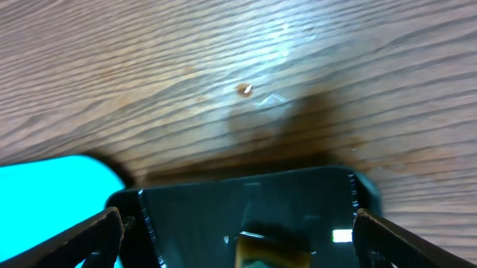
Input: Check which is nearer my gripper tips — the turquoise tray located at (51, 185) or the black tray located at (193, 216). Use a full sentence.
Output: Looking at the turquoise tray located at (51, 185) and the black tray located at (193, 216), the one closer to the robot's fingers is the black tray.
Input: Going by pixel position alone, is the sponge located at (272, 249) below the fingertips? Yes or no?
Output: Yes.
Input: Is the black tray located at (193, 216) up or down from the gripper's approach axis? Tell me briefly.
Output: The gripper should go down.
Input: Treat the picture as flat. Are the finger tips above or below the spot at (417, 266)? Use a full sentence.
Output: In the picture, the finger tips are above the spot at (417, 266).
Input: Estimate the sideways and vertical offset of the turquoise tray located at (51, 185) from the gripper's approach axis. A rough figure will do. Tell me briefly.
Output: You'd move 19 cm to the left and 8 cm down.
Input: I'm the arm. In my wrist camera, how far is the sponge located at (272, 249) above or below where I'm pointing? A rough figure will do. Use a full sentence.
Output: In tool coordinates, the vertical delta from the gripper's pointing axis to the sponge located at (272, 249) is 9 cm down.
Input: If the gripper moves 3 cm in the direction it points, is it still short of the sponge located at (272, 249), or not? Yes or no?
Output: Yes.
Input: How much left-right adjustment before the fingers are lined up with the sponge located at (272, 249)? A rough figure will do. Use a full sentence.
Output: The left-right offset of the sponge located at (272, 249) with respect to the end effector is 3 cm to the right.
